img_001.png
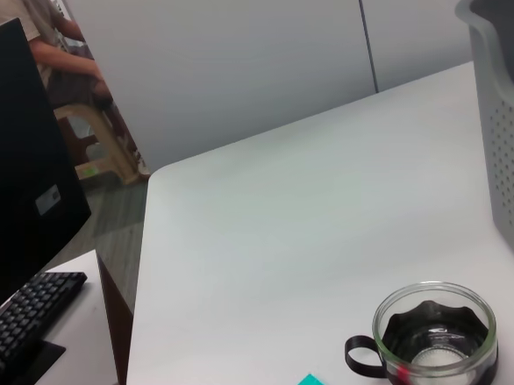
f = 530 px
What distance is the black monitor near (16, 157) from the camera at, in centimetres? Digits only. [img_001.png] 77.1
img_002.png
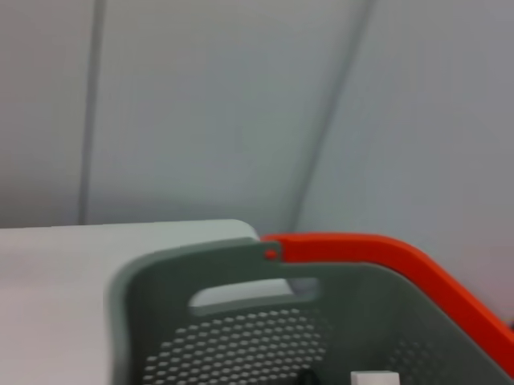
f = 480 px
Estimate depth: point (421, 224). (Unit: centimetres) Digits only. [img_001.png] 48.8
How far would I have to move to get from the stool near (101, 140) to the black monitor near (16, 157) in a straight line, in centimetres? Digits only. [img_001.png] 152.2
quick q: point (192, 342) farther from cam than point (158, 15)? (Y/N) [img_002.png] N.
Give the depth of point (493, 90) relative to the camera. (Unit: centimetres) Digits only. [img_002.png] 45.4
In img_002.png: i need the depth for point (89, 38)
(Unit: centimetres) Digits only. 55.1
